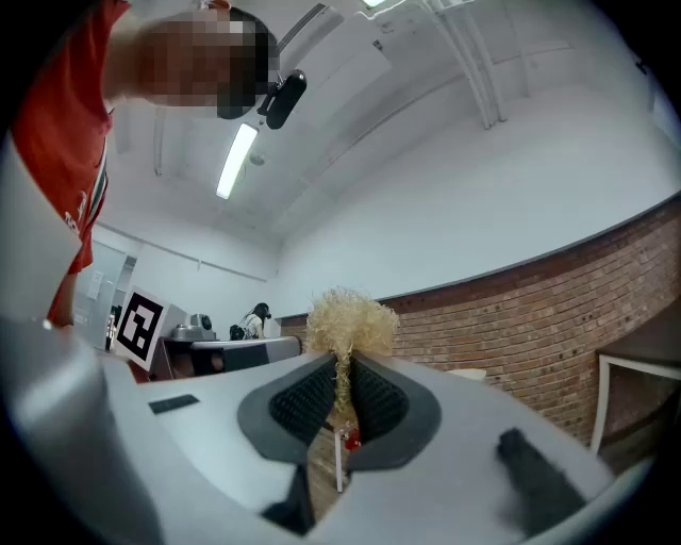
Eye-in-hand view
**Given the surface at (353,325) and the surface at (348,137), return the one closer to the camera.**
Between the surface at (353,325) and the surface at (348,137), the one closer to the camera is the surface at (353,325).

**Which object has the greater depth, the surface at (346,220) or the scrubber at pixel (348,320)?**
Given the surface at (346,220) and the scrubber at pixel (348,320), the farther one from the lens is the surface at (346,220).

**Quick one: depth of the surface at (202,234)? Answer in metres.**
The estimated depth of the surface at (202,234) from the camera is 2.30 m.

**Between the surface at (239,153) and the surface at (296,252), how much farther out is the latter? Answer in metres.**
The surface at (296,252) is farther from the camera than the surface at (239,153) by 1.41 m.

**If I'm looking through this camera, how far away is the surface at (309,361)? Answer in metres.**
The surface at (309,361) appears at a camera distance of 0.09 m.

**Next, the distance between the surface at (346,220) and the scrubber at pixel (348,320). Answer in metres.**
A straight line from the surface at (346,220) to the scrubber at pixel (348,320) would be 2.12 m long.

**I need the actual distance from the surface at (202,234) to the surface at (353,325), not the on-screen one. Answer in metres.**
distance from the surface at (202,234) to the surface at (353,325) is roughly 3.41 m

